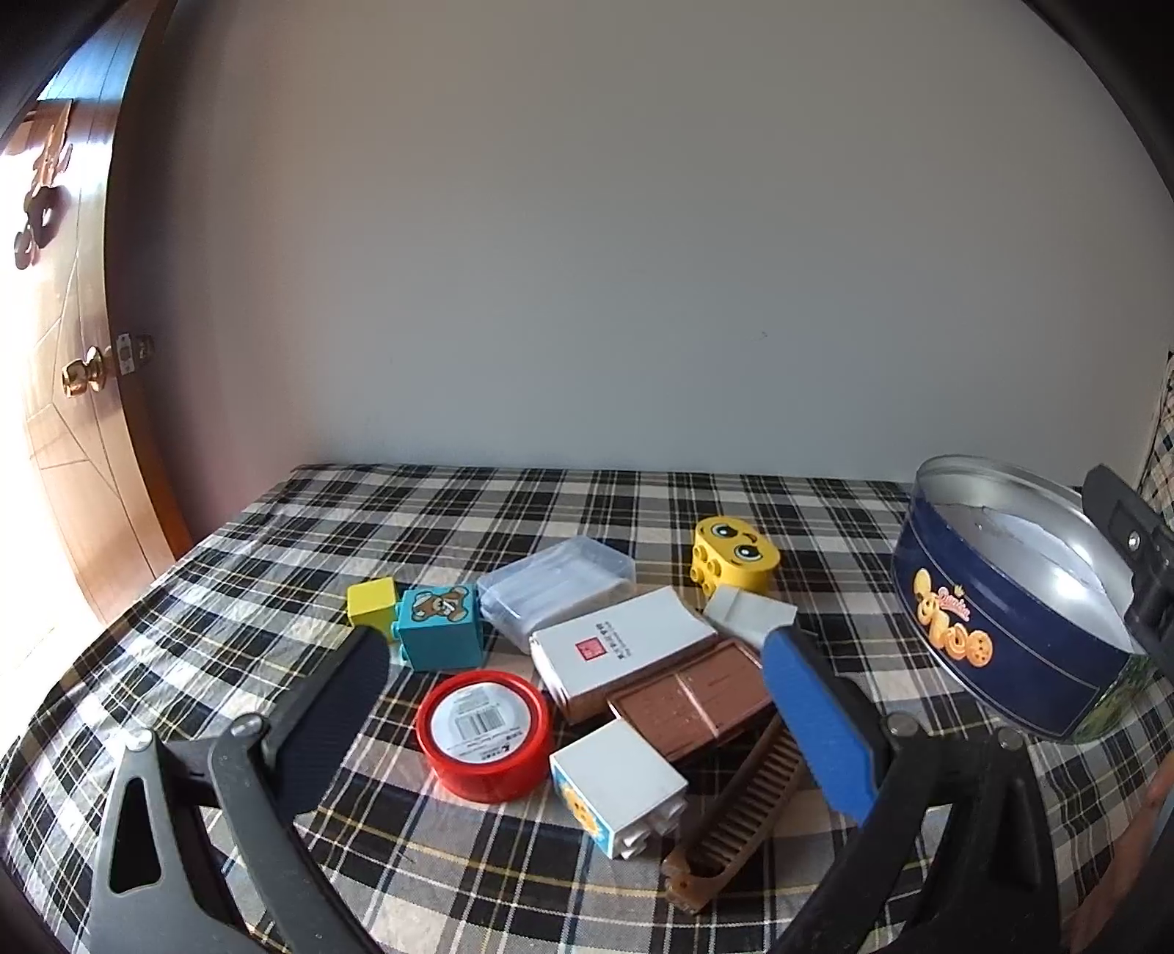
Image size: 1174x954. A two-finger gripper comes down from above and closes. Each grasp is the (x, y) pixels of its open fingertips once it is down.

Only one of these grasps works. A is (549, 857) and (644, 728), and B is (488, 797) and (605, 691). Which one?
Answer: A

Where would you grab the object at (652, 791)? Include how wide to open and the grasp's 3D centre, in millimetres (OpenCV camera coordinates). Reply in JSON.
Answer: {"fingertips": [[543, 743], [678, 882]], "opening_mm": 81, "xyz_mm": [11, 114, 137]}

